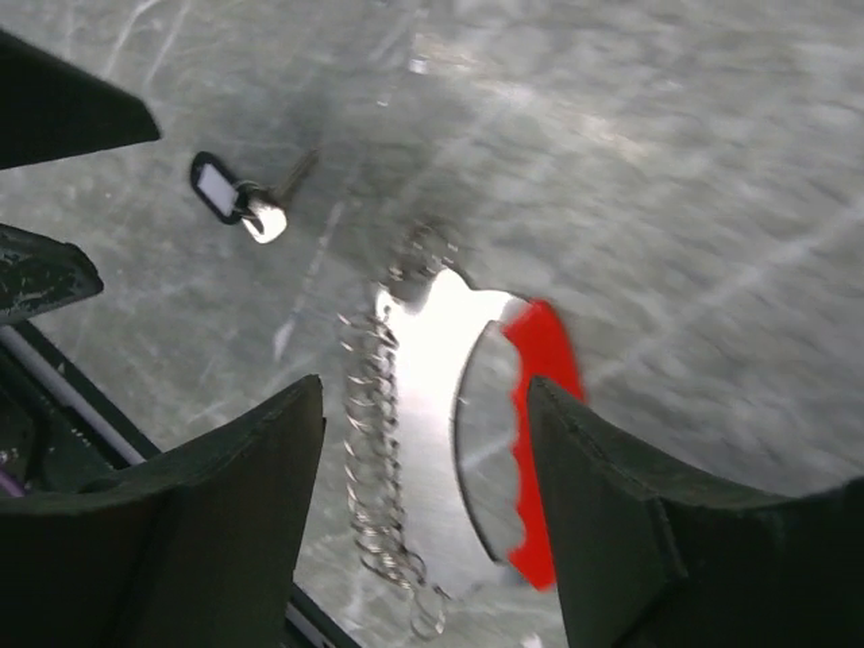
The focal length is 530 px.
For the red crescent at x=543, y=344 to end up at the small key at x=240, y=201, does it shift right or left?
Left
Does pushing the gripper 9 cm ahead make its fingertips overshoot the red crescent at x=543, y=344?
Yes
